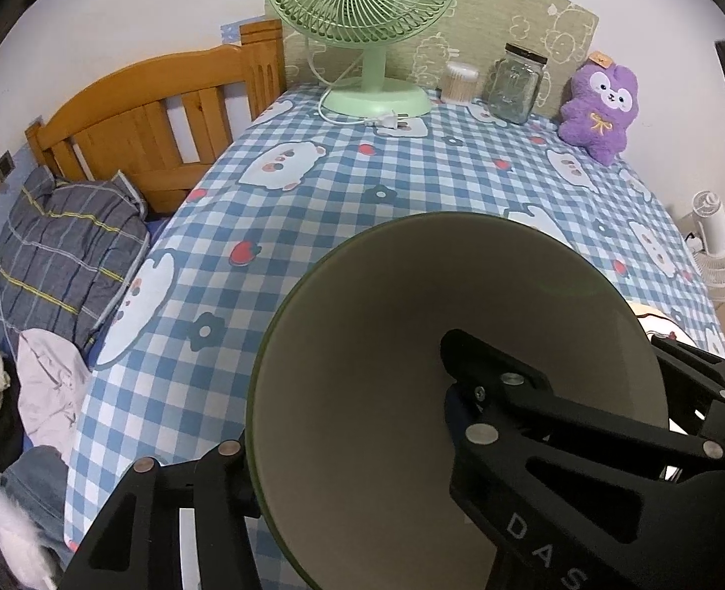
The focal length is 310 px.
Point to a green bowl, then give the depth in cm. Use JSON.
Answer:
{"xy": [419, 359], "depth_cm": 11.3}

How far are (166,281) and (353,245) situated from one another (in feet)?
0.63

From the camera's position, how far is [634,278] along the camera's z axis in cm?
23.1

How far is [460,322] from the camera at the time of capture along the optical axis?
0.11 metres

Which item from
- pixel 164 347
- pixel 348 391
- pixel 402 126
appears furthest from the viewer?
pixel 402 126

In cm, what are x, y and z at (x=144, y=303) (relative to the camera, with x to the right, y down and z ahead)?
(-16.7, 0.5, 19.2)

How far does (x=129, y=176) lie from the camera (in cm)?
63.1

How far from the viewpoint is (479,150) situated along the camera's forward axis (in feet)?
1.10

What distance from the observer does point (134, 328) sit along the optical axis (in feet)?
0.59

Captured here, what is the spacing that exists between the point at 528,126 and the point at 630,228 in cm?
25.6

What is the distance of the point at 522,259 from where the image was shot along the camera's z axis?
9.9 cm

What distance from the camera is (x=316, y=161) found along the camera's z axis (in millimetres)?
296

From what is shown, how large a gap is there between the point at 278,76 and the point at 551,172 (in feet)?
1.59

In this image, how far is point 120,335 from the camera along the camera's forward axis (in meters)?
0.17

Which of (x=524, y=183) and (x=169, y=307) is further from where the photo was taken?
(x=524, y=183)

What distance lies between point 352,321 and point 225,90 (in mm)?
643

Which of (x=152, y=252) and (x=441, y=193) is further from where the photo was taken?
(x=441, y=193)

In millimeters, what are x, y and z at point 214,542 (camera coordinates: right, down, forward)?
(-31, 49, 41)
